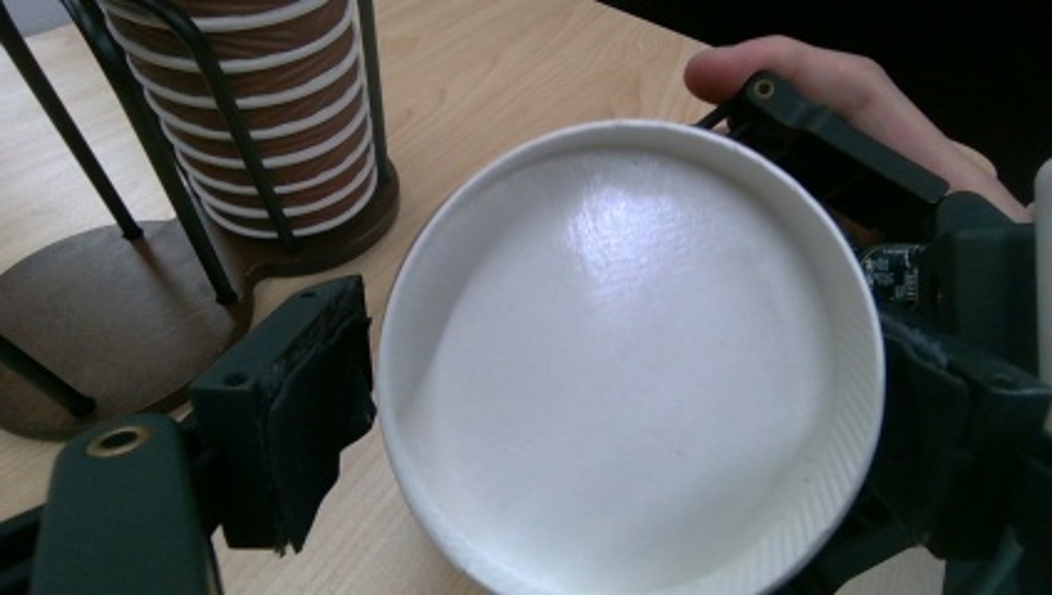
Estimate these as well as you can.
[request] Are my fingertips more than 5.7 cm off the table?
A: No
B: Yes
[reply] B
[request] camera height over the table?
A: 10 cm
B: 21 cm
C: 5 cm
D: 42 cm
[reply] B
